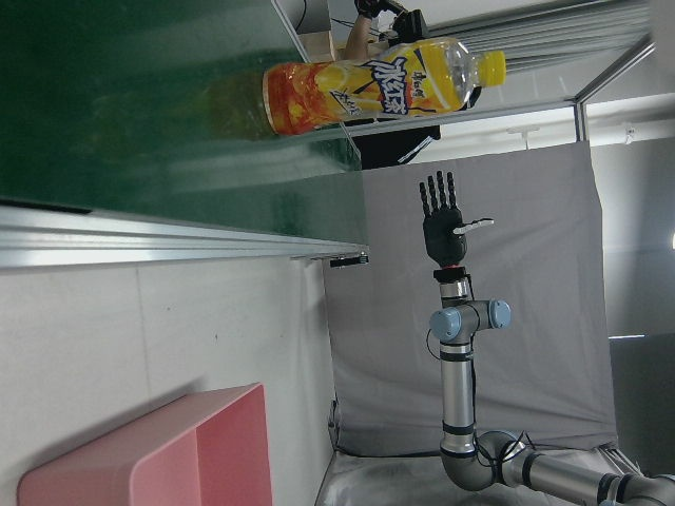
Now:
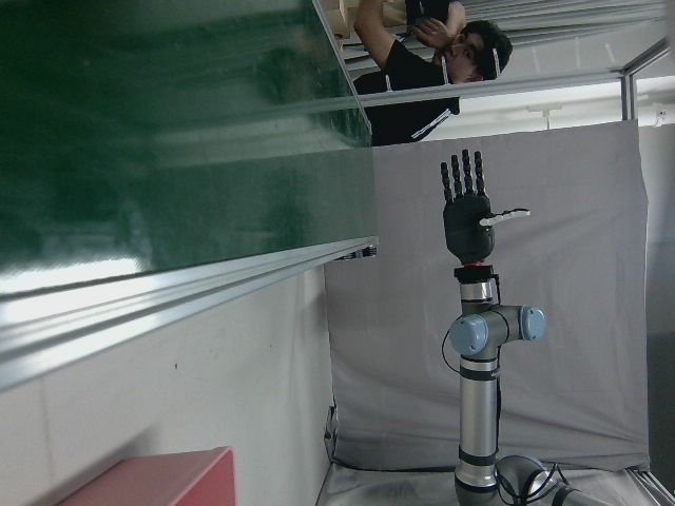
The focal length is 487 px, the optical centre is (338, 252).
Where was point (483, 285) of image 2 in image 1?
[459, 284]
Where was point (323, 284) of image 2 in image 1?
[323, 292]
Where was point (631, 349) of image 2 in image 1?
[595, 340]
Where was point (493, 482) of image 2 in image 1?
[472, 448]
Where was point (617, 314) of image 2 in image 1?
[581, 309]
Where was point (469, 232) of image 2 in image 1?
[445, 240]
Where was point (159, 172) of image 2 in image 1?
[250, 186]
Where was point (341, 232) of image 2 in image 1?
[336, 235]
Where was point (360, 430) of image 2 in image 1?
[359, 422]
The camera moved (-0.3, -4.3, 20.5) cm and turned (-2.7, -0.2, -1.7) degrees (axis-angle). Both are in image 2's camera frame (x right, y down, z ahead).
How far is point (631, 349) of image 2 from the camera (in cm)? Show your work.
Match in image 1: (595, 340)
Lens distortion: small
With the camera's turn undone = (595, 340) rotated by (2.7, 0.2, 1.7) degrees = (593, 324)
Shift in x = 593 - 631 = -38 px
Pixels from centre = 593 - 338 = 255 px
Depth = (focal length * move right - pixels from centre * move ahead) / shift = (487 * (-0.3) - 255 * 20.5) / (-38) = (-146.1 - 5227.5) / (-38) = -5373.6 / (-38) = 141.4 cm
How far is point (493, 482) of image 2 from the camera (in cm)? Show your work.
Match in image 1: (472, 448)
Lens distortion: small
With the camera's turn undone = (472, 448) rotated by (2.7, 0.2, 1.7) degrees = (466, 426)
Shift in y = 426 - 482 = -56 px
Pixels from centre = 426 - 252 = 174 px
Depth = (focal length * move down - pixels from centre * move ahead) / shift = (487 * (-4.3) - 174 * 20.5) / (-56) = (-2094.1 - 3567) / (-56) = -5661.1 / (-56) = 101.1 cm
